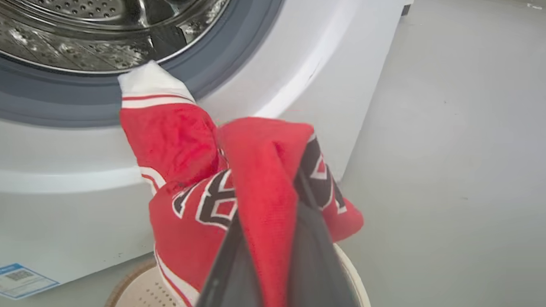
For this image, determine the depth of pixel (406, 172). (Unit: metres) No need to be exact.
0.65 metres.

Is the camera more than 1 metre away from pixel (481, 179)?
no

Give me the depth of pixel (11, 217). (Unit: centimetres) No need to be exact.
33 centimetres or so.

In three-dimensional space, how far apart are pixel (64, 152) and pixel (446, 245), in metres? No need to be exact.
Roughly 0.62 metres.

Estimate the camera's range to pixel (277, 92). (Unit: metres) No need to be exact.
Approximately 0.36 metres.

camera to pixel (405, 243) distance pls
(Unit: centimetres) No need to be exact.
It's 54 centimetres away.

